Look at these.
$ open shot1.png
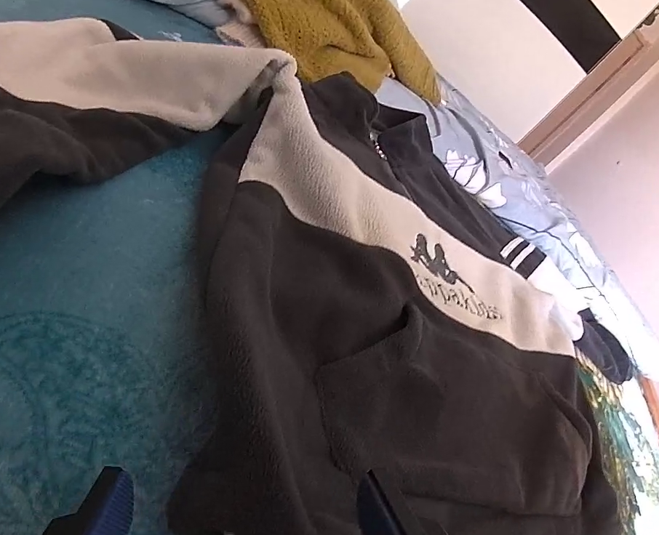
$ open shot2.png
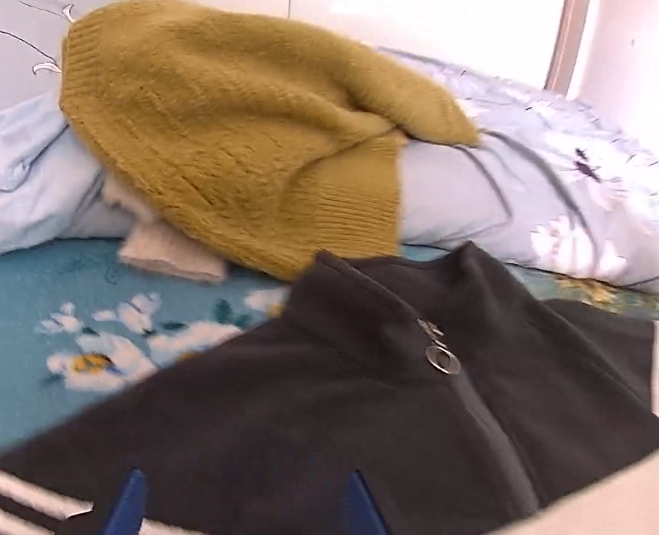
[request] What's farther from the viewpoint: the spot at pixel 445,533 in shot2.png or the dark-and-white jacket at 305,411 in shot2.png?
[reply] The dark-and-white jacket at 305,411 in shot2.png.
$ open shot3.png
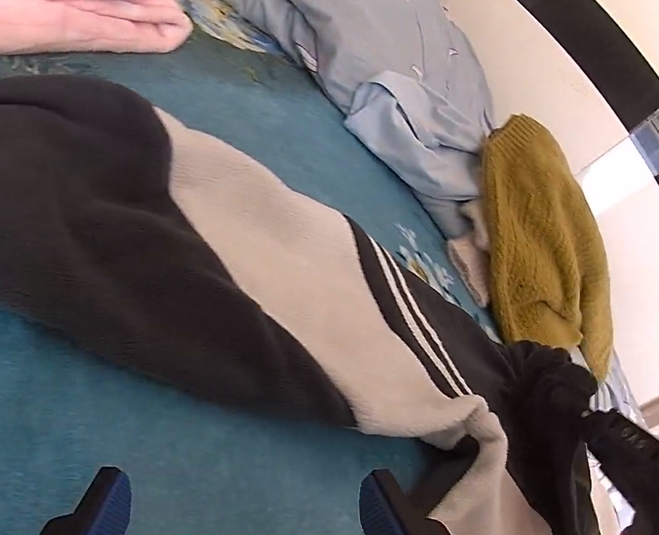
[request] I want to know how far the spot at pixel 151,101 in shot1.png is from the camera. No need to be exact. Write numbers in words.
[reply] Two hundred sixty-one millimetres.
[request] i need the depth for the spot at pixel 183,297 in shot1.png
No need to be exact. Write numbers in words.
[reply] One hundred ninety-six millimetres.
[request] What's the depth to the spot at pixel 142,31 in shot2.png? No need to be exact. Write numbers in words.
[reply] Two hundred ninety-nine millimetres.
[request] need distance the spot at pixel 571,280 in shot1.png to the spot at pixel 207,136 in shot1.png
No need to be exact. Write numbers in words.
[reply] Seven hundred five millimetres.
